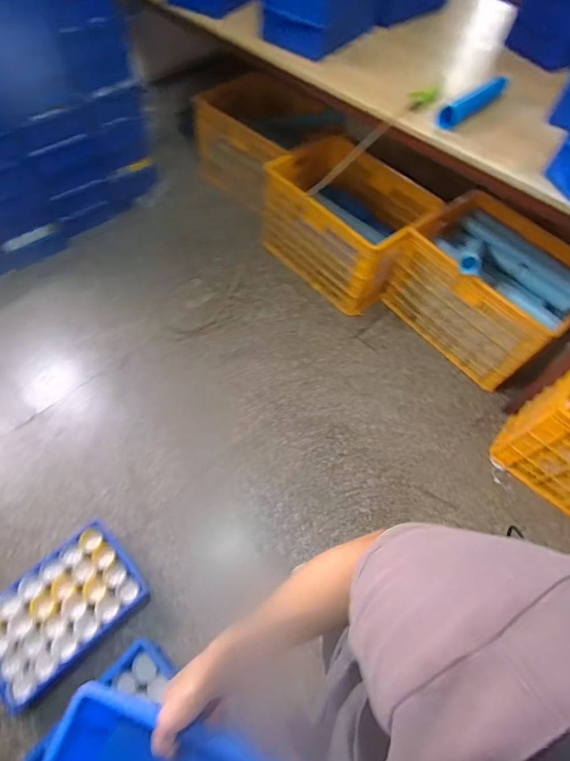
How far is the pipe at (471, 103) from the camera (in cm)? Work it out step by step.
Edge pixels: (436, 124), (507, 78)
True span ~ 25.2 cm
Span in the image = sqrt((507 - 436)**2 + (124 - 78)**2) = 85 px
Focal length ~ 400 px
Distance = focal length * true span / span in the image = 400 * 25.2 / 85 = 118.6 cm
